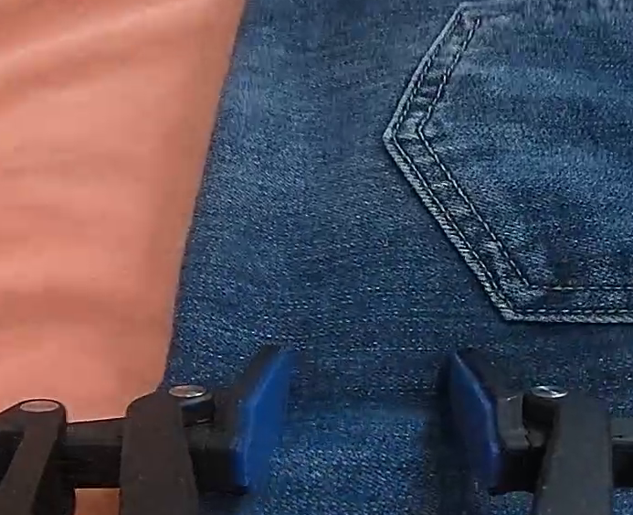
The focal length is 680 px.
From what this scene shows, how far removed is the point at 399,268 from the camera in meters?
0.144

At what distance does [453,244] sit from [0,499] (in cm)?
10.4

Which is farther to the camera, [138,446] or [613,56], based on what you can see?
[613,56]

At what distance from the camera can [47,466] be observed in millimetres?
82

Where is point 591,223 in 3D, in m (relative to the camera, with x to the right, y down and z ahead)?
(0.060, -0.007, 0.142)

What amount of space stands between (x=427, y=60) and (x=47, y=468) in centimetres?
14.1

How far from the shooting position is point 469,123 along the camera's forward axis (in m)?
0.163

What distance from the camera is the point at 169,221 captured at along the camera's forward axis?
0.597 feet

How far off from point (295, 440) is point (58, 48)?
176mm

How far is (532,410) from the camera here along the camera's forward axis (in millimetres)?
100

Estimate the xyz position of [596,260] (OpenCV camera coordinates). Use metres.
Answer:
(0.060, 0.001, 0.138)

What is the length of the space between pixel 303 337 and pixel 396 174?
4.5 centimetres

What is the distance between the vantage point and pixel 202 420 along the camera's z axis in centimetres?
10.1

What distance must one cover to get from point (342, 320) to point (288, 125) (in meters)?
0.060

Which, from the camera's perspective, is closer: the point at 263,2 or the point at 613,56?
the point at 613,56

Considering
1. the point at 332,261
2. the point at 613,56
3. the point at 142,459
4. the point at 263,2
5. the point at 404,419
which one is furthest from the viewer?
the point at 263,2

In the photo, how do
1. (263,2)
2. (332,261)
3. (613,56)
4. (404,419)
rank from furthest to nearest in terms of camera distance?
(263,2), (613,56), (332,261), (404,419)

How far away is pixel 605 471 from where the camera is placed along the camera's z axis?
7.8 cm

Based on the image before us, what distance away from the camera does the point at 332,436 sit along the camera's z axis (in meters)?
0.126

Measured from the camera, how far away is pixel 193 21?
9.16 inches

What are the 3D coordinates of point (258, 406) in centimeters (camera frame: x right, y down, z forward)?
(-0.9, 2.4, 10.7)

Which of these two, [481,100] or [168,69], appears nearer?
[481,100]

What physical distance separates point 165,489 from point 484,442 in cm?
4.8
